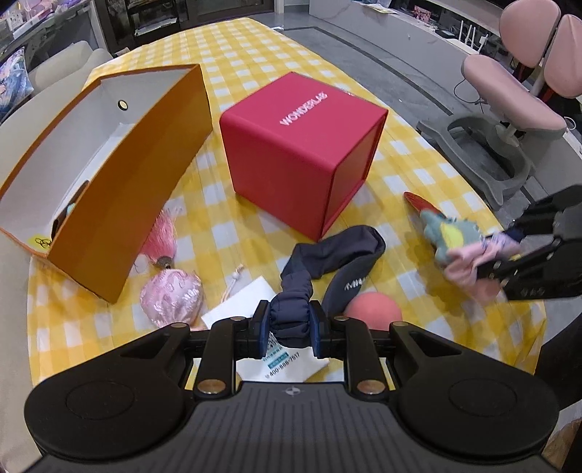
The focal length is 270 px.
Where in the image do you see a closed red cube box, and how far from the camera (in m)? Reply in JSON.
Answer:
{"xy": [301, 145], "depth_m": 0.193}

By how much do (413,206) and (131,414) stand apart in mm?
324

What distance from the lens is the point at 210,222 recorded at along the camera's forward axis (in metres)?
0.289

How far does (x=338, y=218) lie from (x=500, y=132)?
3.707ft

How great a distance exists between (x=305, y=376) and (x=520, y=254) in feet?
0.704

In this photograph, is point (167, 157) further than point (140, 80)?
No

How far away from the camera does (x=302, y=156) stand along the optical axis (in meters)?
0.192

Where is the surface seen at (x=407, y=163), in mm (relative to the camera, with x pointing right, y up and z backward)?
(160, 109, -341)

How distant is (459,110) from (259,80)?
1.236 metres

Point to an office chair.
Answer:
(509,108)

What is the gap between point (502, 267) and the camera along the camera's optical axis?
0.173 m

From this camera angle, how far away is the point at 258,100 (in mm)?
221

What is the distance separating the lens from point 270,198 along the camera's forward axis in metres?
0.265

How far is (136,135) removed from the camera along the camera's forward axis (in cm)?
21.7

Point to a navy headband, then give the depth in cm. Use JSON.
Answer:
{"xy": [338, 250], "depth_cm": 25.9}

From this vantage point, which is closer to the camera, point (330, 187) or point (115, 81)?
point (330, 187)

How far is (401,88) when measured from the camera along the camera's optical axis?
1.170 m

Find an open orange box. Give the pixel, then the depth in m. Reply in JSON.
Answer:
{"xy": [108, 174], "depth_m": 0.197}

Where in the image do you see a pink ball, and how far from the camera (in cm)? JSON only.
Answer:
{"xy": [372, 309], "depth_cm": 20.6}

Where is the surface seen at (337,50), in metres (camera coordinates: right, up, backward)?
(0.291, 1.212, -1.392)

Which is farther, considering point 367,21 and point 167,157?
point 367,21

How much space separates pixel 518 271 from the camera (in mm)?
152

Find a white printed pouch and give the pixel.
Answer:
(251,309)
